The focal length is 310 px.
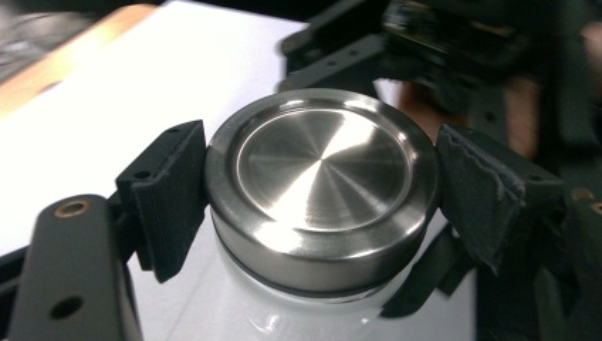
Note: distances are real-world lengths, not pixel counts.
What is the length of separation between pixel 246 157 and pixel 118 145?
0.294 m

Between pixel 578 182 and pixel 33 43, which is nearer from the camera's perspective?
pixel 578 182

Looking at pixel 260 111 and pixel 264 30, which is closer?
pixel 260 111

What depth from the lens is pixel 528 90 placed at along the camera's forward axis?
109 mm

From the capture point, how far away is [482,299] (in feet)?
0.746

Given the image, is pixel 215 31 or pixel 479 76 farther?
pixel 215 31

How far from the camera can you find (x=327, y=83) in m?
0.128

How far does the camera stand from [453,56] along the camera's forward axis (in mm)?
101

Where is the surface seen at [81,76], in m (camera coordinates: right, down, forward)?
(-0.292, -0.126, 0.406)

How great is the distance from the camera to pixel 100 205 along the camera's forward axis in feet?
0.226

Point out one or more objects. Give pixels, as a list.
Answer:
- white jar (284, 316)

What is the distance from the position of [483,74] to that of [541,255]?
0.060 metres

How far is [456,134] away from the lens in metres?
0.088

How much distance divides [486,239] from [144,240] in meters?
0.085

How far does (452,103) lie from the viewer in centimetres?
11.3

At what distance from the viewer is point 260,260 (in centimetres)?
8.1

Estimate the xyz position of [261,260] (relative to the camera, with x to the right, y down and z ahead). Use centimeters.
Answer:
(-1.0, 2.3, 8.0)

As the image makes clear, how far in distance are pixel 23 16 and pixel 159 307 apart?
2119mm
